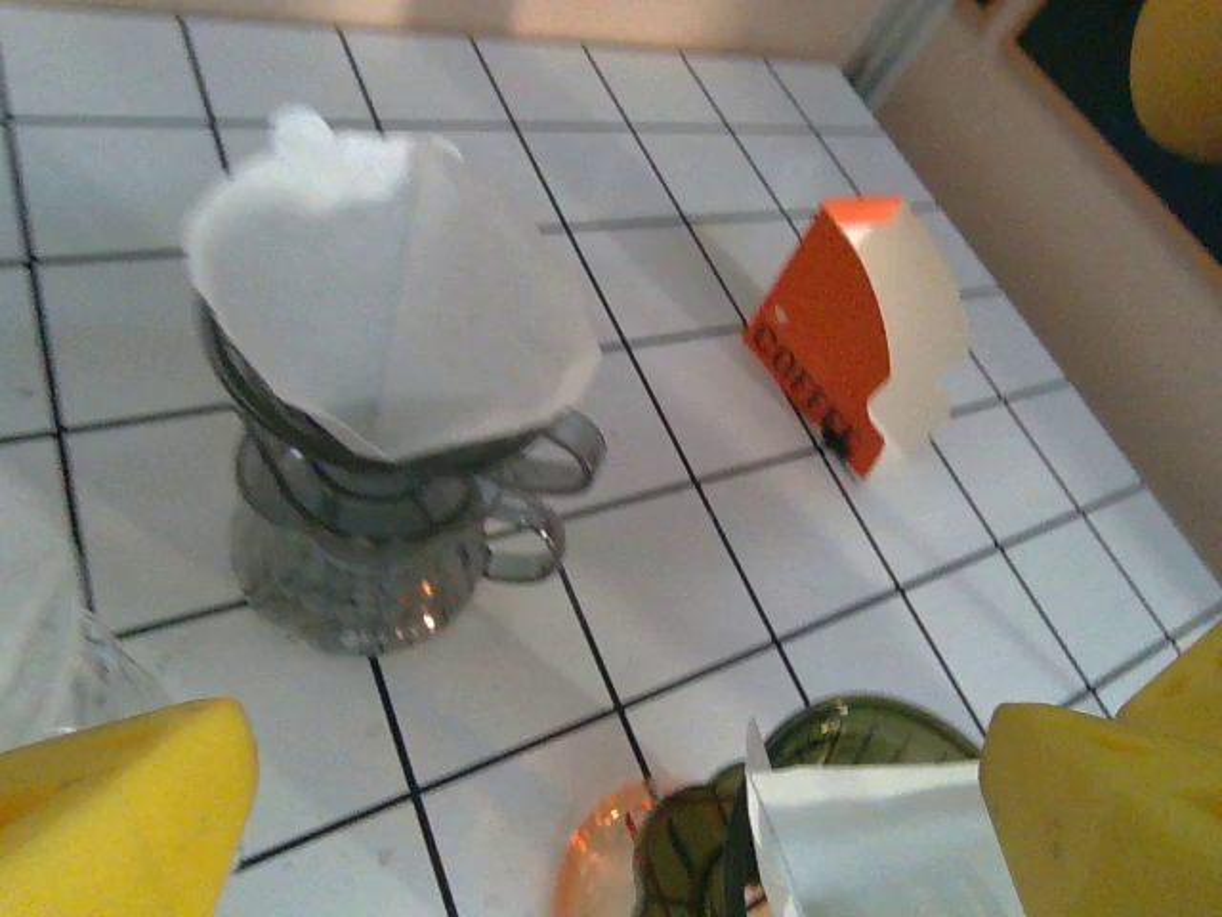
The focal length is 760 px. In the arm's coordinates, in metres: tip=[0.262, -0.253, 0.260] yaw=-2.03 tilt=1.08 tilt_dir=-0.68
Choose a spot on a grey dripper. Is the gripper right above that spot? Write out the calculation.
Grey dripper: at (361, 537)
Going straight down, the gripper lands at: (378, 879)
Error right in the picture: about -0.033 m
Error up in the picture: about 0.095 m
Picture right, in the arm's axes = (cos(yaw), sin(yaw)) = (cos(-2.03), sin(-2.03)) = (-0.443, -0.896)
Picture up, in the arm's axes = (-sin(yaw), cos(yaw)) = (0.896, -0.443)
Move = error right * picture right + error up * picture up = -0.033 * (-0.443, -0.896) + 0.095 * (0.896, -0.443) = (0.100, -0.013) m
Goal = tip + move = (0.262, -0.253) + (0.100, -0.013) = (0.362, -0.266) m
Length of the move = sqrt(0.100^2 + (-0.013)^2) = 0.101 m
Lined up (within 0.02 m)? 0.101 >= 0.02, so no
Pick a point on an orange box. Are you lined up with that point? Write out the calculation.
Orange box: at (839, 344)
Going straight down, the gripper lands at: (378, 879)
Error right in the picture: about 0.207 m
Error up in the picture: about 0.273 m
Picture right, in the arm's axes = (cos(yaw), sin(yaw)) = (cos(-2.03), sin(-2.03)) = (-0.443, -0.896)
Picture up, in the arm's axes = (-sin(yaw), cos(yaw)) = (0.896, -0.443)
Move = error right * picture right + error up * picture up = 0.207 * (-0.443, -0.896) + 0.273 * (0.896, -0.443) = (0.153, -0.306) m
Goal = tip + move = (0.262, -0.253) + (0.153, -0.306) = (0.415, -0.559) m
Length of the move = sqrt(0.153^2 + (-0.306)^2) = 0.342 m
Lined up (within 0.02 m)? 0.342 >= 0.02, so no
